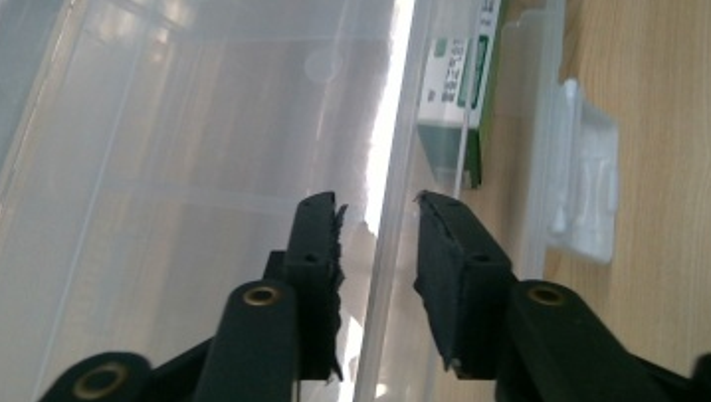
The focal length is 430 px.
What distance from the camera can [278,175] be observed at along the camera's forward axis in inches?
10.50

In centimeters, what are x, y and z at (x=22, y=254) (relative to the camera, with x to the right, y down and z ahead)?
(-22.8, 3.7, 28.0)

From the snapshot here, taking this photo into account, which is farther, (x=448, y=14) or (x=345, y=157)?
(x=345, y=157)

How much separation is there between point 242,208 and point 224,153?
4.0cm

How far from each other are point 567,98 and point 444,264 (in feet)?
0.384

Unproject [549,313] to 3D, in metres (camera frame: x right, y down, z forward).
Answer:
(0.031, 0.018, 0.070)

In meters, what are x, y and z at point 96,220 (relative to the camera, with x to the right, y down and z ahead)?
(-0.176, 0.013, 0.281)

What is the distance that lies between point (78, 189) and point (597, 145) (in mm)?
312

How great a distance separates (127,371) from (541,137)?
0.161 meters

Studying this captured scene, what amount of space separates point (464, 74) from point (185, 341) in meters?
0.212

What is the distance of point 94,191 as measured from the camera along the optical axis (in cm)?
28.5

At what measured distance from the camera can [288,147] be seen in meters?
0.268

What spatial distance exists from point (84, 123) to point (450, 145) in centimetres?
25.5

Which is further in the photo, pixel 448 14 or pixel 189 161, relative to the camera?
pixel 189 161

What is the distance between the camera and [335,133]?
25.8 cm

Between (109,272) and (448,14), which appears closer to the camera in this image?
(448,14)

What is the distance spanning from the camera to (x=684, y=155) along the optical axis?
24.4 centimetres

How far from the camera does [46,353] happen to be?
0.263 m

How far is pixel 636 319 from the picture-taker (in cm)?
23.1

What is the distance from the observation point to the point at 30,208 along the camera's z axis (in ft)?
0.937

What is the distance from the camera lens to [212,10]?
29.2cm
